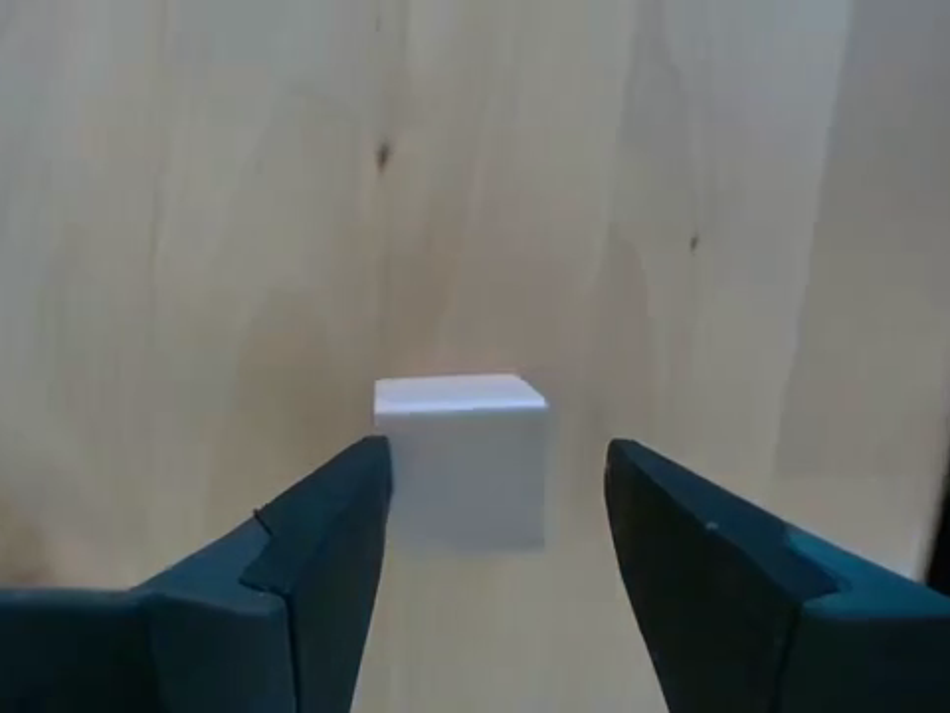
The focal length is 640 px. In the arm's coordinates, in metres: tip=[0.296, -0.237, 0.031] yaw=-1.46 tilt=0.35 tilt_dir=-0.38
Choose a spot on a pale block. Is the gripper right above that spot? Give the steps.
Pale block: pixel (462, 424)
Going straight down, the gripper lands at: (471, 460)
Gap right in the image ≈ -0.002 m
Gap up in the image ≈ 0.007 m
Image right, in the arm's axes = (cos(yaw), sin(yaw)) = (cos(-1.46), sin(-1.46)) = (0.111, -0.994)
Image up, in the arm's axes = (-sin(yaw), cos(yaw)) = (0.994, 0.111)
Move = gap right × image right + gap up × image up = -0.002 × (0.111, -0.994) + 0.007 × (0.994, 0.111) = (0.007, 0.003) m
New position = tip + move = (0.296, -0.237) + (0.007, 0.003) = (0.303, -0.234) m
Length of the move = √(0.007² + 0.003²) = 0.008 m
Lined up (within 0.02 m)? 0.008 < 0.02, so yes
